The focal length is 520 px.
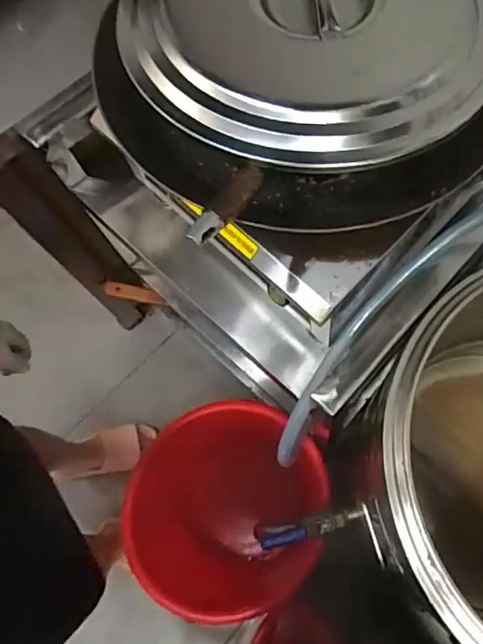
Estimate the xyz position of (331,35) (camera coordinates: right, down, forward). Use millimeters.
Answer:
(96, -296, 494)

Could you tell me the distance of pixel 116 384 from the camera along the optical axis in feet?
4.590

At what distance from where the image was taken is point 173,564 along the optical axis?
129.0 cm

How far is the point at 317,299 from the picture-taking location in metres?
0.554

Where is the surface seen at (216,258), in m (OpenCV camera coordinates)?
(-0.026, -0.107, 0.826)

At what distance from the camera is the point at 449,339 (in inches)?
30.24

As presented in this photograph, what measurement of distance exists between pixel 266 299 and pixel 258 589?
757 millimetres

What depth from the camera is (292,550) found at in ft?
4.051

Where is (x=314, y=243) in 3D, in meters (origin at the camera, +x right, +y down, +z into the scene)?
(0.089, -0.092, 0.567)

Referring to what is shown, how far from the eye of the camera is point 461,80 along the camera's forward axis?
468mm

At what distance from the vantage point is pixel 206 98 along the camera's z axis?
48.2 cm

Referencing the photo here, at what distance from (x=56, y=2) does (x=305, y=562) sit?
4.083 feet

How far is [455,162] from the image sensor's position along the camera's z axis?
534 mm

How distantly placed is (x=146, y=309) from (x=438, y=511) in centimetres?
91.0

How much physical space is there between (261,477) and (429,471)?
0.493 meters

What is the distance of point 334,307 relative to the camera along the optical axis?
55.4 centimetres

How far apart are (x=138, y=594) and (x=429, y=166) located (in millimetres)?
1150

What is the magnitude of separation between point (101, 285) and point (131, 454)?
0.400m
